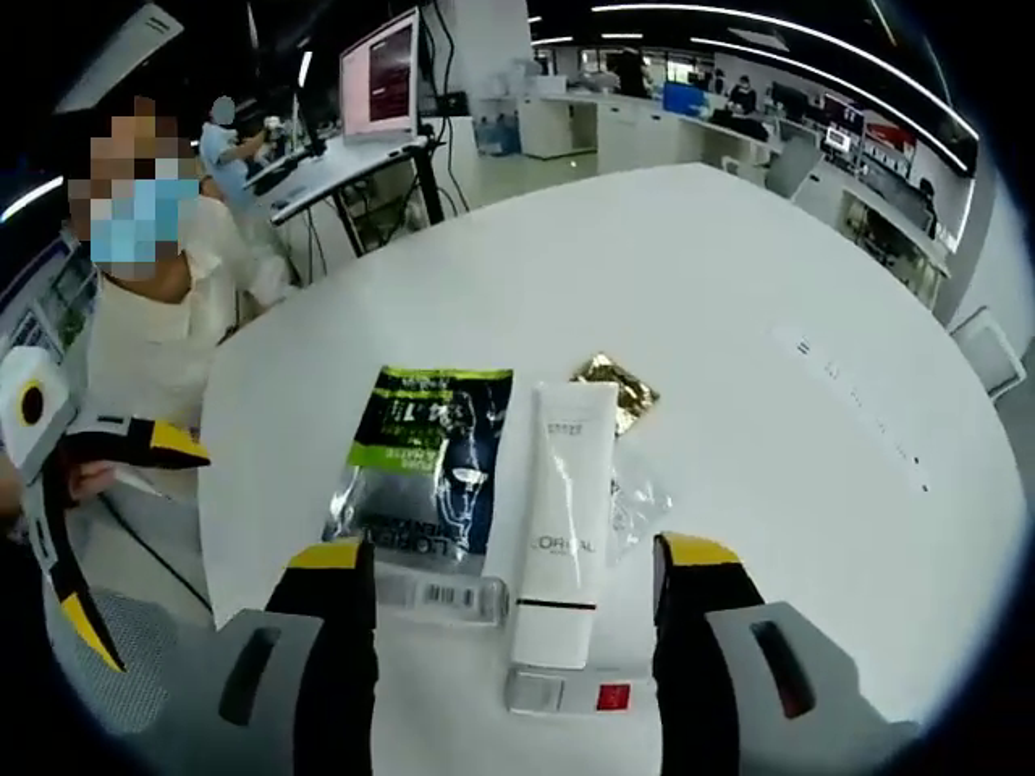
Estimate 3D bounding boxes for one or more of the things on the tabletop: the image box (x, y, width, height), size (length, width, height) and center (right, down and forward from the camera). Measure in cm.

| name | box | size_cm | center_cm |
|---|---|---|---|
| white cosmetic tube | [511, 383, 107, 286] | [18.5, 5.2, 2.9] | [3.1, 7.1, 19.0] |

